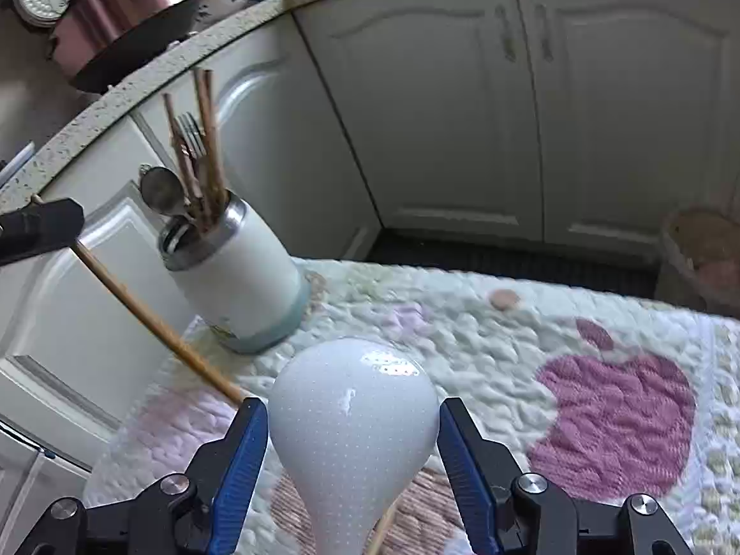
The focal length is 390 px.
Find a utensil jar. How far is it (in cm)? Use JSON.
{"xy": [233, 271], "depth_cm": 30.2}
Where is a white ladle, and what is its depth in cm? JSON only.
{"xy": [350, 409], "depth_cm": 11.0}
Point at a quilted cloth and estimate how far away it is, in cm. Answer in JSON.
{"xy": [616, 397], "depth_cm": 21.6}
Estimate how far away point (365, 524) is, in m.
0.103
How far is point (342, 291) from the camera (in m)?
0.370
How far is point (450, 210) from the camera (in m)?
0.958
